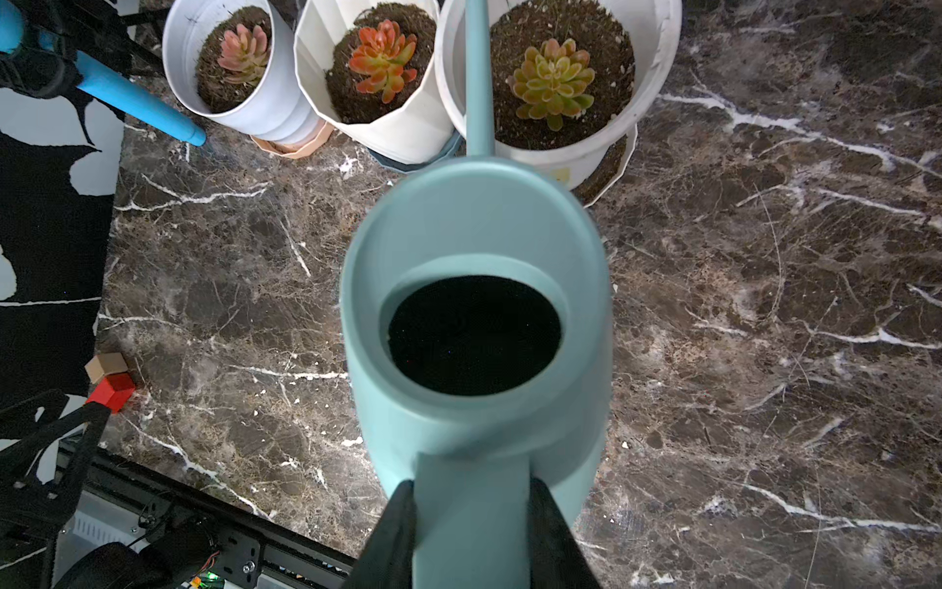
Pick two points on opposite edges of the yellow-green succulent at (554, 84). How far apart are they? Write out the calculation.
Actual size: about 6.1 cm
Opposite edges: (518, 97), (594, 70)
Size in pixels = sqrt((594 - 518)^2 + (97 - 70)^2) = 81 px
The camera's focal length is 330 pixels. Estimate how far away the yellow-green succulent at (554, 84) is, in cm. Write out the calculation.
Distance from the camera = focal length * actual size / size in pixels = 330 * 6.1 / 81 = 24.9 cm
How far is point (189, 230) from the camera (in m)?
0.480
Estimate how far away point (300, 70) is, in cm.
29.5
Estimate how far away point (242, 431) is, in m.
0.461
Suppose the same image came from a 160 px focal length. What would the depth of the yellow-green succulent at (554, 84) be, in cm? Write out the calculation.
Distance from the camera = focal length * actual size / size in pixels = 160 * 6.1 / 81 = 12.0 cm
